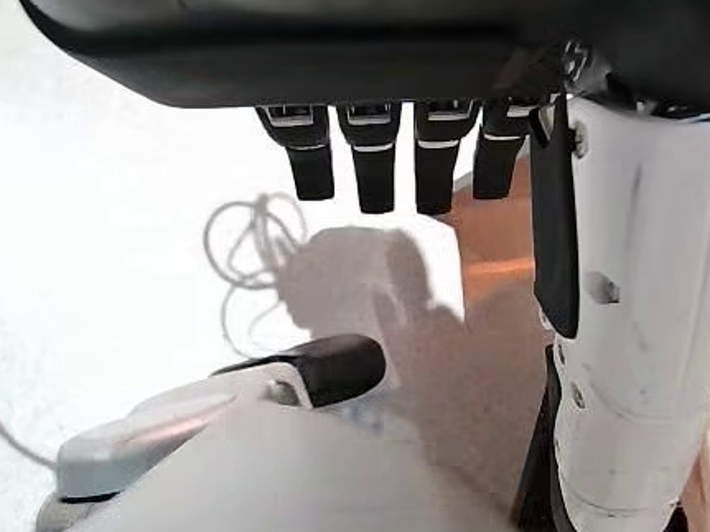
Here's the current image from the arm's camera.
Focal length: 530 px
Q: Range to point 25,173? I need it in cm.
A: 54.6 cm.
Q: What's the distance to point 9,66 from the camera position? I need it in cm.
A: 56.4 cm.
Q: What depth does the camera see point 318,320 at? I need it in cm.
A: 54.5 cm.
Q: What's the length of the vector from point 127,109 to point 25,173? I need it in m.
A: 0.114 m.
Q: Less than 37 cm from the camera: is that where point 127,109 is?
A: Nope.
